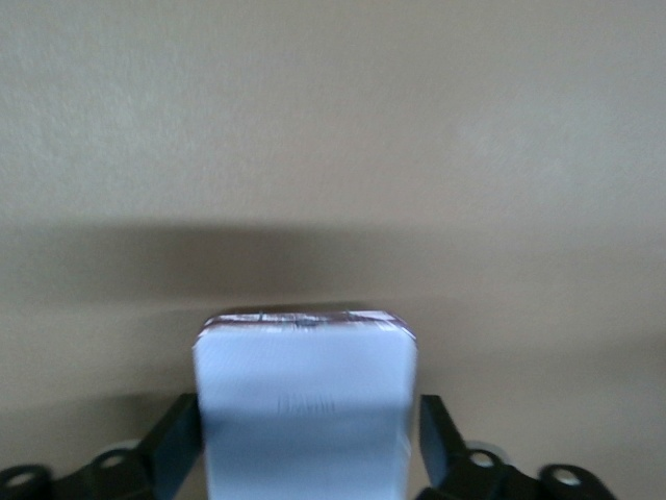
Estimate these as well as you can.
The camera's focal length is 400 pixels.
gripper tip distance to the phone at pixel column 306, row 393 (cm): 3.0
